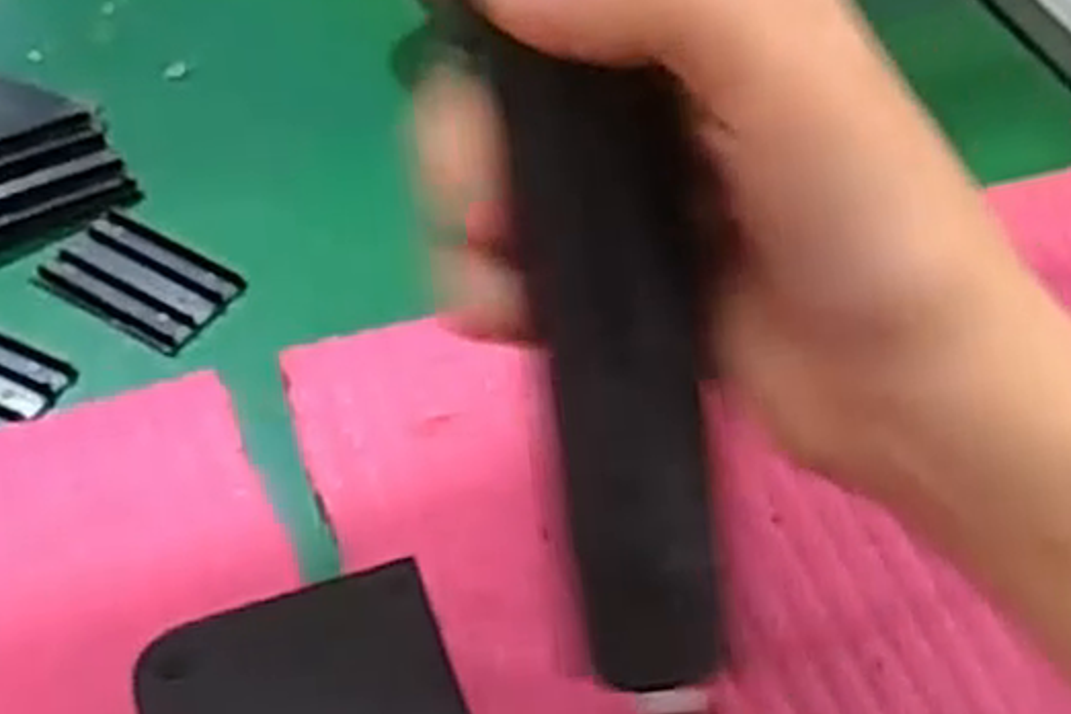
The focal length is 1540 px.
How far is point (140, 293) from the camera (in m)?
0.46
